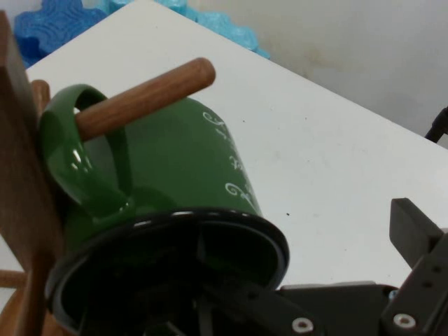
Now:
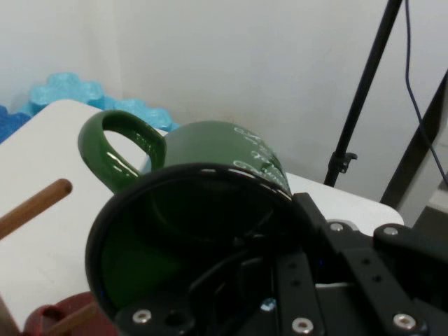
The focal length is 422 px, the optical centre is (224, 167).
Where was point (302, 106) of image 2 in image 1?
[403, 52]
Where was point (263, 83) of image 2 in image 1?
[363, 18]
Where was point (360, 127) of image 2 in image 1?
out of view
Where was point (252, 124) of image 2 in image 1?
[338, 65]
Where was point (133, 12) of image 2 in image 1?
out of view
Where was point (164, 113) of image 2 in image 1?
[250, 34]
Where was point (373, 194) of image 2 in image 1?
out of view
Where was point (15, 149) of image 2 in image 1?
[89, 46]
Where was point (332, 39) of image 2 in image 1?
out of view
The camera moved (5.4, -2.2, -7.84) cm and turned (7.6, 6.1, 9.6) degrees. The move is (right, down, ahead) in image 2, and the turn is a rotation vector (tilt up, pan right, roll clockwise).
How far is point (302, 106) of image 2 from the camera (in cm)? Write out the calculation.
In image 1: (403, 52)
Lens distortion: small
With the camera's turn undone = (403, 52) rotated by (-7.6, -6.1, -9.6) degrees = (332, 91)
Parallax in x = 332 - 302 = 30 px
Pixels from centre = 332 - 224 = 108 px
Depth = (focal length · move right - pixels from centre · move ahead) / parallax = (422 · 5.4 - 108 · (-7.84)) / 30 = (2278.8 - (-846.72)) / 30 = 3125.52 / 30 = 104.2 cm
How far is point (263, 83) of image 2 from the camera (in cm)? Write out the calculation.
In image 1: (363, 18)
Lens distortion: small
With the camera's turn undone = (363, 18) rotated by (-7.6, -6.1, -9.6) degrees = (290, 65)
Parallax in x = 290 - 263 = 27 px
Pixels from centre = 290 - 224 = 66 px
Depth = (focal length · move right - pixels from centre · move ahead) / parallax = (422 · 5.4 - 66 · (-7.84)) / 27 = (2278.8 - (-517.44)) / 27 = 2796.24 / 27 = 103.6 cm
